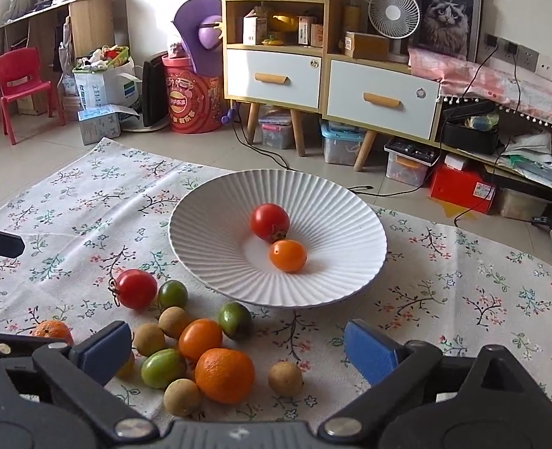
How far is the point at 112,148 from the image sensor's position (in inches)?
22.36

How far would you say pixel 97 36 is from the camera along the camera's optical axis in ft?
5.052

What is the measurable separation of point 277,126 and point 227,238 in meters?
1.036

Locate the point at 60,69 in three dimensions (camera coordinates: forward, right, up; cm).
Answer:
(155.5, -115.6, 87.9)

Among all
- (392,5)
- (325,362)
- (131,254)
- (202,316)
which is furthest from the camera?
(392,5)

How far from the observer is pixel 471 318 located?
298 millimetres

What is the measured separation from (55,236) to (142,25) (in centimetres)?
164.5

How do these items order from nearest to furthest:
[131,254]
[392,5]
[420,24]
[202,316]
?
[202,316], [131,254], [392,5], [420,24]

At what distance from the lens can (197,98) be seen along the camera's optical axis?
1402 millimetres

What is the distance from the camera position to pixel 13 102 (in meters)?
1.865

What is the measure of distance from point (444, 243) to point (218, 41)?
3.892ft

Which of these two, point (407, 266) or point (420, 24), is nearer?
point (407, 266)

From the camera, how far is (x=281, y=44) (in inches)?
45.74

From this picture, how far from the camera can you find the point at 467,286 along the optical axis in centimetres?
32.9

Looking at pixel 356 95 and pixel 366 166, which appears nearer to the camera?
pixel 356 95

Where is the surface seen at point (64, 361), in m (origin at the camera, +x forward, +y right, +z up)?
(0.068, -0.049, -0.032)

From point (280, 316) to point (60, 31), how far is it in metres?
1.914

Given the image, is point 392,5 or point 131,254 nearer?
point 131,254

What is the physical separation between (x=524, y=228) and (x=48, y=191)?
1354mm

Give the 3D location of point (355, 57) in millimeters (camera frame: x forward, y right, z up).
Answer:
(1021, 263, 526)

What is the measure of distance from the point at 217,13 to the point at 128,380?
54.30 inches

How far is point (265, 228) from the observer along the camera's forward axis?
35.6 cm

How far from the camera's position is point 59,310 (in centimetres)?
28.2
